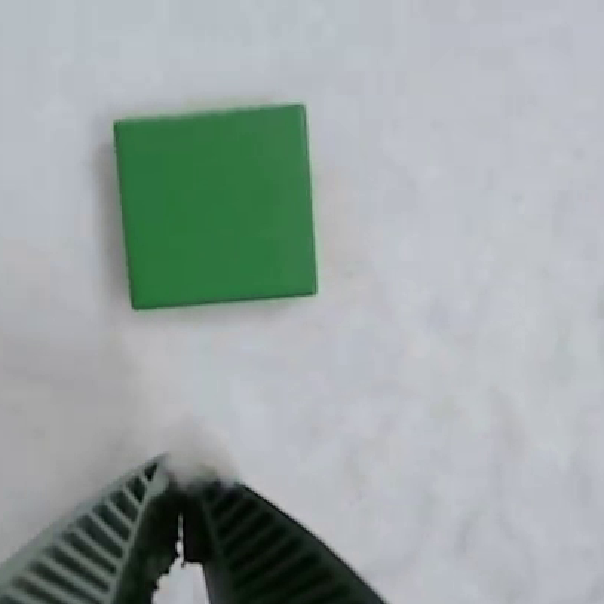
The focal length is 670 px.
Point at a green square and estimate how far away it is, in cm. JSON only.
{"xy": [214, 204], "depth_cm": 12.2}
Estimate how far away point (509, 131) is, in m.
0.130
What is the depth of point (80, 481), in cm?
14.0
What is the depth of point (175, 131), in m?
0.121
